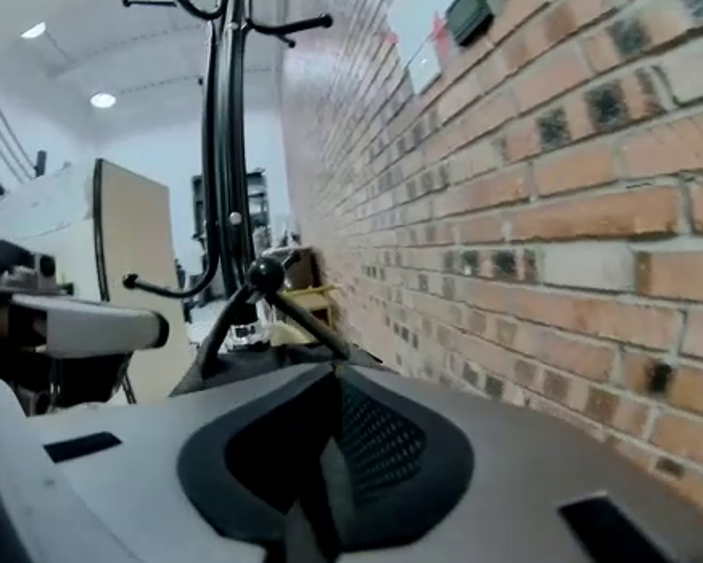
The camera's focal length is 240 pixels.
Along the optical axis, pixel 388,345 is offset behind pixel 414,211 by 31 centimetres.
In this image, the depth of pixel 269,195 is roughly 427 centimetres.
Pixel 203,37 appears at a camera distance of 253 centimetres.
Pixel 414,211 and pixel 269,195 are 432 centimetres apart.
